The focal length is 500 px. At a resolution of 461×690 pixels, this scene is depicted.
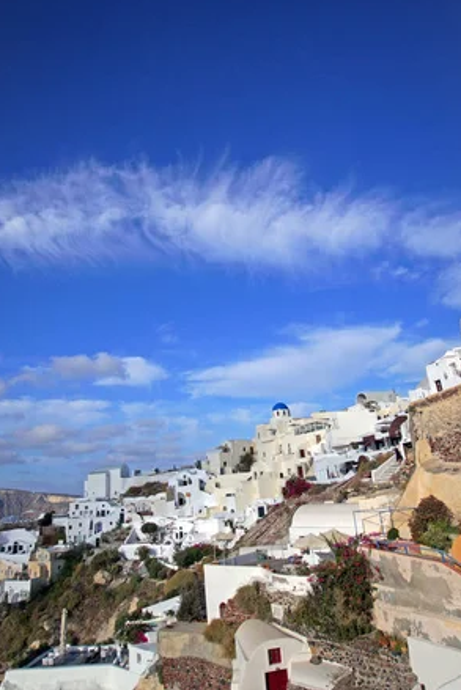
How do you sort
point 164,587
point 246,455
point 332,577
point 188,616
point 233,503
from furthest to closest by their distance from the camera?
point 246,455 > point 233,503 > point 164,587 > point 188,616 > point 332,577

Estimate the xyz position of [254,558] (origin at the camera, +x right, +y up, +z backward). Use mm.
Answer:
(876, -8320, -19852)

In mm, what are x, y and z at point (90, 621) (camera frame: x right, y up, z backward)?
(-8542, -16865, -30775)

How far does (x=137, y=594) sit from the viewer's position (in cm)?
3006

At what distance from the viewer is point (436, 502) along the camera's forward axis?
52.6ft

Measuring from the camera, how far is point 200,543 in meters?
34.9

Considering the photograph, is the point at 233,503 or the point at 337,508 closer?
the point at 337,508

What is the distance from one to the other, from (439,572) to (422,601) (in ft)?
2.86

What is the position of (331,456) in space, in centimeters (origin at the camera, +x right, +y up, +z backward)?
(682, -772, -3509)

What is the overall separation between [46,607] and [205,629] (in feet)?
77.0

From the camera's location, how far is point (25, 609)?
35.5 meters

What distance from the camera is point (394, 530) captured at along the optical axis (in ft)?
54.6

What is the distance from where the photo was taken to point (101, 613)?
31.0m

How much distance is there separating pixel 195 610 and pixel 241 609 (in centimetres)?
393

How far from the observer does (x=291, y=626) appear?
14168 millimetres

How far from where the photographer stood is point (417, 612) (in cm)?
1125

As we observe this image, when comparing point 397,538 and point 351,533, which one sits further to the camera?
point 351,533

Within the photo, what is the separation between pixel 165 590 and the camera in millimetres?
27311

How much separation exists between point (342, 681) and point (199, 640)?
19.9 ft

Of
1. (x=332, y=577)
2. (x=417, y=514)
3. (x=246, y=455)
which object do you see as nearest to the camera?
(x=332, y=577)

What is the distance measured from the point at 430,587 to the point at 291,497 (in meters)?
22.8

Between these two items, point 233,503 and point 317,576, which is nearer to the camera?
point 317,576

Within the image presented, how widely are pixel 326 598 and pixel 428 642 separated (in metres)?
3.24
